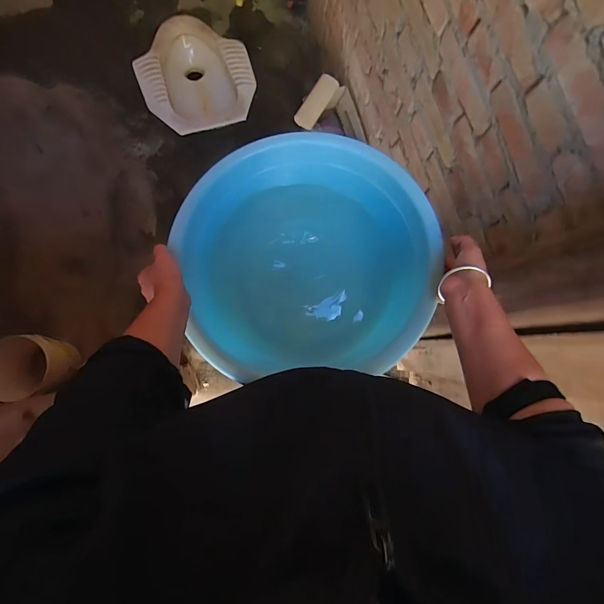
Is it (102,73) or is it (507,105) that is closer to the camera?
(507,105)

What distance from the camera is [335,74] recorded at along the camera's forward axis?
1216mm

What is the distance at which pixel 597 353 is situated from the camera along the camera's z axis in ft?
1.700

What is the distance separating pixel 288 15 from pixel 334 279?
1.295m

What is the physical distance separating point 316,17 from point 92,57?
95.5 centimetres

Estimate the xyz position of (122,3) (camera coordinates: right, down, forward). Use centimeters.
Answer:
(-72.6, -120.6, 134.0)

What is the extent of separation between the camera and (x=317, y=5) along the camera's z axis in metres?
1.207

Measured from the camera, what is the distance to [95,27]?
4.457 feet

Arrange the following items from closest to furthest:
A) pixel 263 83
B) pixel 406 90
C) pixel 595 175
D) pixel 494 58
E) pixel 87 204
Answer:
1. pixel 595 175
2. pixel 494 58
3. pixel 406 90
4. pixel 87 204
5. pixel 263 83

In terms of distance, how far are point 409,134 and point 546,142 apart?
1.348ft

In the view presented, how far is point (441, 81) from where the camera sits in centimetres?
73.9

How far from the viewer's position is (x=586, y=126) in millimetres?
495

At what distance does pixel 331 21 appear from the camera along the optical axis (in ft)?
3.727

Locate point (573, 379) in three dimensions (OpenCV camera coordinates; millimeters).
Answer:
(430, 122, 560)

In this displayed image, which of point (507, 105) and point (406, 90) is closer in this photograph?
point (507, 105)

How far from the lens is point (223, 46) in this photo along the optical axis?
1276mm

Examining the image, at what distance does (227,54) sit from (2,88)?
0.768 metres

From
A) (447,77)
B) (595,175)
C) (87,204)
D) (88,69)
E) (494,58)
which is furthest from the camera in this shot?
(88,69)

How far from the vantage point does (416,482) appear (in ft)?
0.654

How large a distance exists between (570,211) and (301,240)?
17.18 inches

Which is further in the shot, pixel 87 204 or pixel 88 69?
pixel 88 69

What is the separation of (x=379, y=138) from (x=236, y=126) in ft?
1.717

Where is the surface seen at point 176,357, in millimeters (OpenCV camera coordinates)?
(-157, 68, 429)
